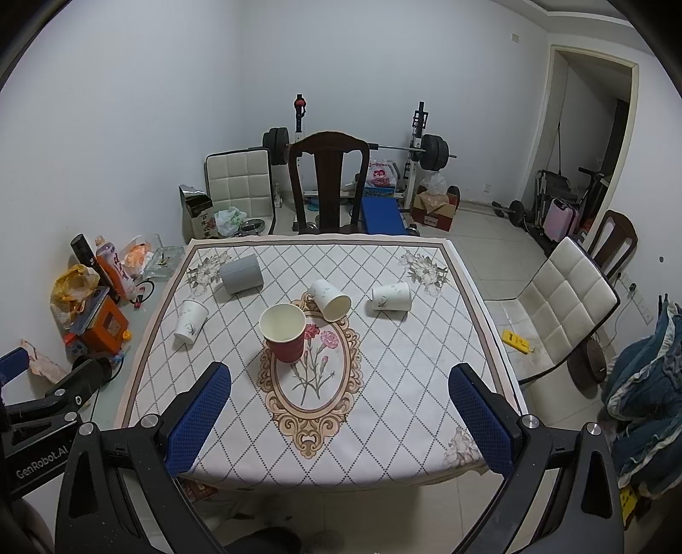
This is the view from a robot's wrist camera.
From this vantage point, how far off is point (x=249, y=406)? Use inches.
Answer:
Point (x=249, y=406) lies at roughly 17.7 in from the camera.
From this vantage point, how far off is point (x=266, y=188)? Use inches.
Answer:
Point (x=266, y=188) lies at roughly 55.1 in from the camera.
From this vantage point, how far off is point (x=307, y=435)? Use inches.
Answer:
Point (x=307, y=435) lies at roughly 16.5 in from the camera.
